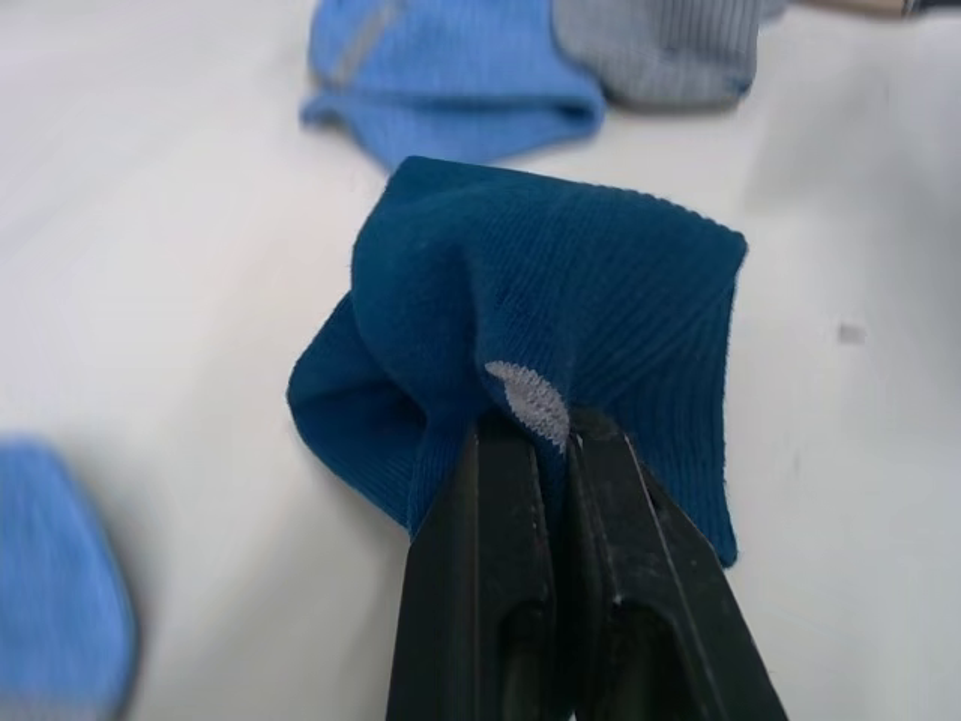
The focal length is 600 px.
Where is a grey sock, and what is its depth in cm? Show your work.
Position in the image: (655, 51)
Endpoints: (566, 53), (754, 53)
Size in pixels = 754 - 566 = 188 px
Real size: about 6.9 cm
Depth = focal length * real size / size in pixels = 600 * 6.9 / 188 = 22.0 cm
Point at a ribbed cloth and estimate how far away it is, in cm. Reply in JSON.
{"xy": [532, 296], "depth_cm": 8.2}
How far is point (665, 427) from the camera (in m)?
0.107
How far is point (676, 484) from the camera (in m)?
0.110
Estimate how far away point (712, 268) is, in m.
0.105
